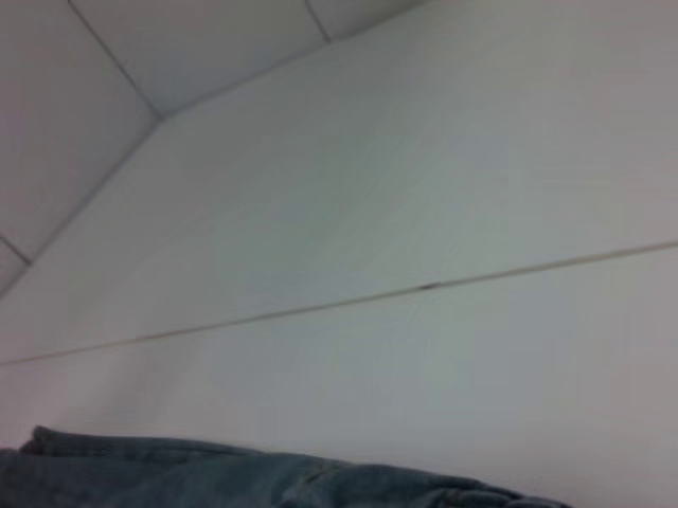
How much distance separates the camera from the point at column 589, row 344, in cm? 31.1 cm
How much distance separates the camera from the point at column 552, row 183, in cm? 42.6 cm
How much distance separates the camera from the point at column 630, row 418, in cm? 27.1 cm
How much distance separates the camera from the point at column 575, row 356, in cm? 31.0 cm
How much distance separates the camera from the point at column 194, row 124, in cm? 107.6 cm
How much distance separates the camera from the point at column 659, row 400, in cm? 27.1 cm
